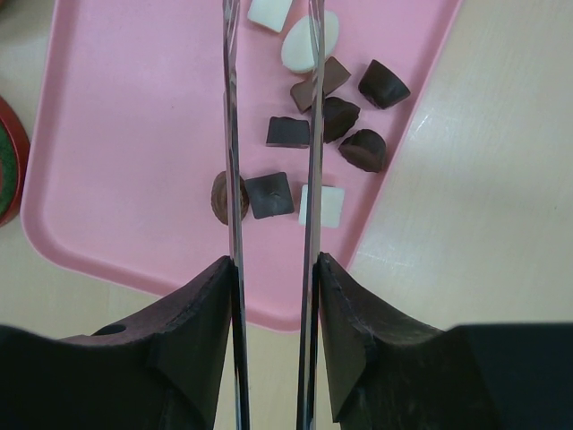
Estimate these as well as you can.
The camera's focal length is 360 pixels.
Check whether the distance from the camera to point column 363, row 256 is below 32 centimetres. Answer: yes
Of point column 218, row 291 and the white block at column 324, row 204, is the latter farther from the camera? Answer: yes
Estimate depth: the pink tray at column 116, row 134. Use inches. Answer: 8.9
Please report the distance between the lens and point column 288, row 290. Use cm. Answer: 25.8
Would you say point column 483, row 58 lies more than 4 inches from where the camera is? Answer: yes
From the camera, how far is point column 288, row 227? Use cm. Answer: 24.6
